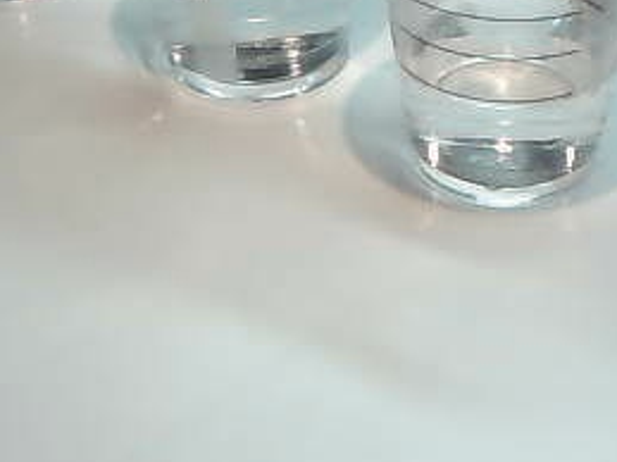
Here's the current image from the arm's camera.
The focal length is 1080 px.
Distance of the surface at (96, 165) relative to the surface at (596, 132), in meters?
0.155 meters
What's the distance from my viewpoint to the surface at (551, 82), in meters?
0.287 meters
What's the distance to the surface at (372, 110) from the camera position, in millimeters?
360 millimeters
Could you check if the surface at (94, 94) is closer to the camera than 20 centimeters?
No
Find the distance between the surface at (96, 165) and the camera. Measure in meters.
0.348 meters
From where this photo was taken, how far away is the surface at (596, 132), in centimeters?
31.6 centimeters
